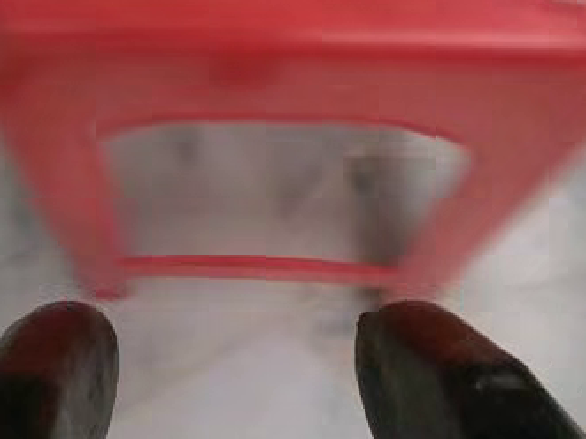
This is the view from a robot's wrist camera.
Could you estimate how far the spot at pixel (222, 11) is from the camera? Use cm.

approximately 23.4 centimeters

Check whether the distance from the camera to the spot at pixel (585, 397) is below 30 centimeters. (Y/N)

N

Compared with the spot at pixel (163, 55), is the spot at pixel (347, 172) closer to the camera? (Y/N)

N

